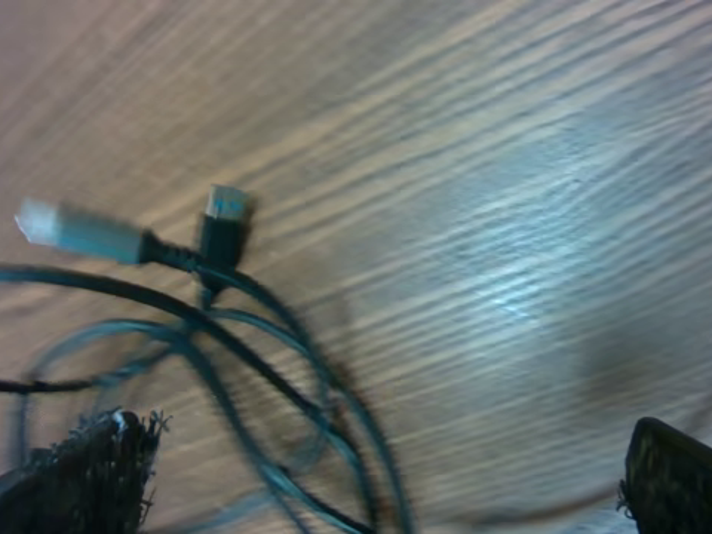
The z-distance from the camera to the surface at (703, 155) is 5.5 inches.
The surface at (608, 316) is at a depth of 5.8 inches.
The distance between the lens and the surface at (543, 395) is 6.0 inches.
